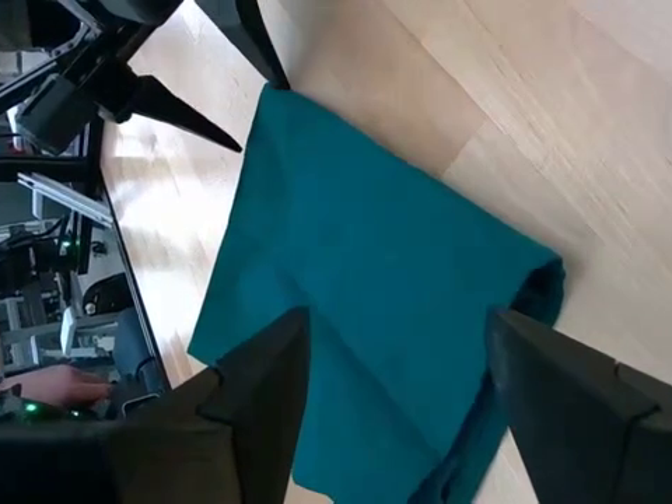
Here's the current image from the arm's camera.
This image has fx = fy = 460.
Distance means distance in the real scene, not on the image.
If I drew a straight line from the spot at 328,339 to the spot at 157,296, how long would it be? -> I'd say 37.4cm.
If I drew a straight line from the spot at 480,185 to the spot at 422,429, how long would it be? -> I'd say 12.0cm.
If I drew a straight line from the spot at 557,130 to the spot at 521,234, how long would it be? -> I'd say 4.0cm.
